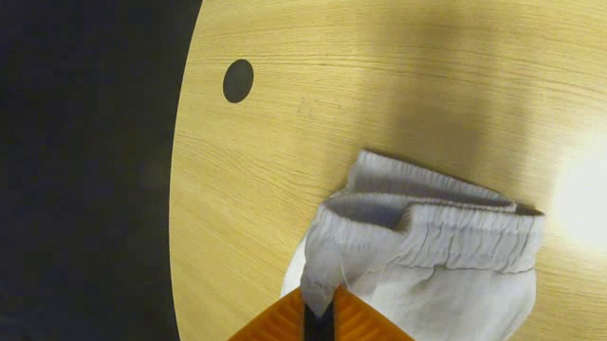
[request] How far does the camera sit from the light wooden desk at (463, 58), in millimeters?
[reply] 191 millimeters
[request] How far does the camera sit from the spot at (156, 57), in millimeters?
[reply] 379 millimeters
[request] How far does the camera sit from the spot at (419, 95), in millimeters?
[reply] 216 millimeters
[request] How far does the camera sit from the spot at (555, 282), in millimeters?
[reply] 151 millimeters
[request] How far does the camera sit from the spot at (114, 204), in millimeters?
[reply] 389 millimeters
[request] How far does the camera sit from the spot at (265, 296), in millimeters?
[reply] 338 millimeters
